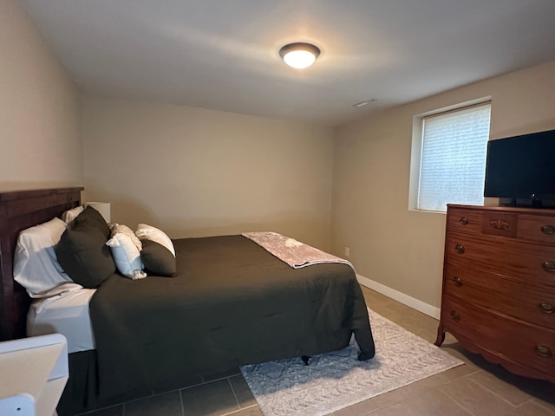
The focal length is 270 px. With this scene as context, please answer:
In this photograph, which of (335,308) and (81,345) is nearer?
(81,345)

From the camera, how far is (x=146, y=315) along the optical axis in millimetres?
1496

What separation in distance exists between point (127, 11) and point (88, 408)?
225 centimetres

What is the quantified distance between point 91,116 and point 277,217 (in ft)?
8.81

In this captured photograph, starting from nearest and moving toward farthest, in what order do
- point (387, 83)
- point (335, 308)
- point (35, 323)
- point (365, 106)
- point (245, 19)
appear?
point (35, 323) → point (245, 19) → point (335, 308) → point (387, 83) → point (365, 106)

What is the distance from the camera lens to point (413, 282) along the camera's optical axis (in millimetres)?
3098

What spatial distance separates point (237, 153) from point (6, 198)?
9.19 ft

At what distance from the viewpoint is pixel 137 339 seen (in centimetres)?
149

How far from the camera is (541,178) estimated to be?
1.88m

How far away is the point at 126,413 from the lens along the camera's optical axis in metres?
1.58

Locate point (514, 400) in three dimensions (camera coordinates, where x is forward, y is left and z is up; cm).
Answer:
(170, -151, -123)

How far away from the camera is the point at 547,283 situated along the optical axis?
1.64 m

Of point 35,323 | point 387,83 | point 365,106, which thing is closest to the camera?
point 35,323

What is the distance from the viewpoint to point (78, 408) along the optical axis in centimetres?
144

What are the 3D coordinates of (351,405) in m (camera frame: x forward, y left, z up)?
(1.67, -0.46, -1.23)

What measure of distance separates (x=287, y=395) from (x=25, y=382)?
1.39 m

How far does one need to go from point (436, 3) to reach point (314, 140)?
291 centimetres

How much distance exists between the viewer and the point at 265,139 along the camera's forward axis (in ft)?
13.1

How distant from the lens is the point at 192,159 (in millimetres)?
3582

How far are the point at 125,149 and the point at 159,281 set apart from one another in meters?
2.24

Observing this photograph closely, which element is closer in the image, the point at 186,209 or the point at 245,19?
the point at 245,19

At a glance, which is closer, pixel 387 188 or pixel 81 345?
pixel 81 345

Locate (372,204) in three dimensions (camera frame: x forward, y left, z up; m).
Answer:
(3.69, -1.31, 0.04)
